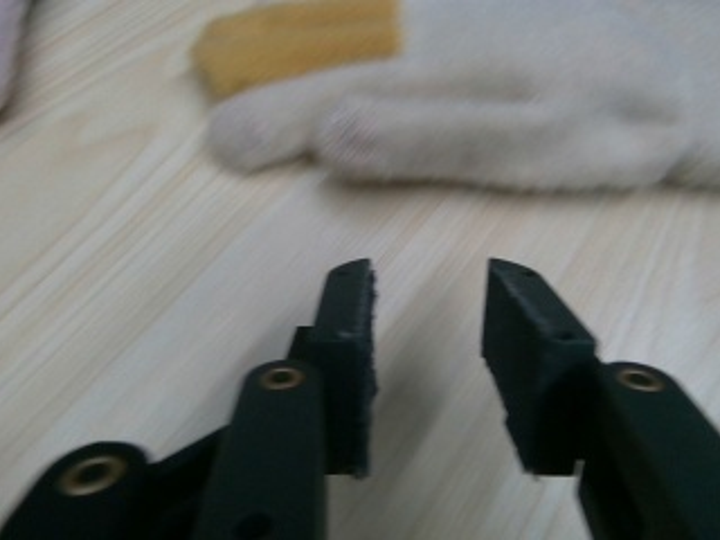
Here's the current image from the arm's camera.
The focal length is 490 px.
Distance of pixel (145, 410) from camera < 20 cm? Write 1 for yes and 0 for no.
1
Estimate the camera's range to pixel (421, 356).
12.8 cm
What's the distance from my viewpoint to pixel (277, 79)?
14.9 cm
What's the distance between pixel (325, 232) and pixel (277, 79)?
4.9 cm
What's the distance between pixel (419, 439) and pixel (601, 250)?
7.8 cm
i need the depth for pixel (426, 286)
13.7 cm
Can you tell me which is farther away, pixel (419, 439) or pixel (601, 250)?
pixel (601, 250)
If I'm looking through this camera, how far away is pixel (325, 232)?
14.3 cm
